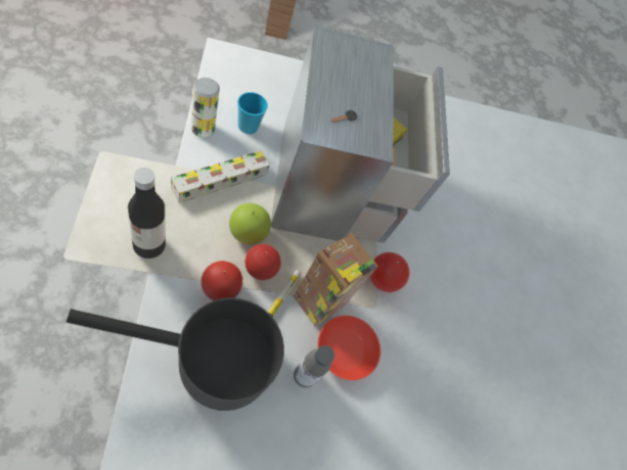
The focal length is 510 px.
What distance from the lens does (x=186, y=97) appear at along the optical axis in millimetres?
2181

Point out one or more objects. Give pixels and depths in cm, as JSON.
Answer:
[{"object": "pot", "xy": [214, 349], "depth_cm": 89.9}, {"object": "bowl", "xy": [351, 346], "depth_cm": 96.5}, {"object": "box", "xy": [219, 176], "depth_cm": 103.1}]

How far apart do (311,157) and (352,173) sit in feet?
0.26

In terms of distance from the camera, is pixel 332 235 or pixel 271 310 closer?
pixel 271 310

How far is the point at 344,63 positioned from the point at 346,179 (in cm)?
21.4

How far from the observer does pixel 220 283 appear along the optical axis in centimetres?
89.2

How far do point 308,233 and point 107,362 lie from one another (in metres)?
0.94

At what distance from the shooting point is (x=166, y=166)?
3.463ft

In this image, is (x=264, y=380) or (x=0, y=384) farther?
(x=0, y=384)

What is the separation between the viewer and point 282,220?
101.6 centimetres

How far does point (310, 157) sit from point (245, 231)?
209 mm

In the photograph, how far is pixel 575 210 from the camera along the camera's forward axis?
1289 millimetres

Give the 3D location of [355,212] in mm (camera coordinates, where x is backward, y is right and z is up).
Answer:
(-969, 80, 44)

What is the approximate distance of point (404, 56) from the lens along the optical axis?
2.66 m

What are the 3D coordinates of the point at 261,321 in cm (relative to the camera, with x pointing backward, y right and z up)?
(-89.5, -9.2, -15.2)

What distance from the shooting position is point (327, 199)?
0.94 meters

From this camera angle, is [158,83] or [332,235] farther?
[158,83]

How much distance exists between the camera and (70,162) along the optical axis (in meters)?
1.90
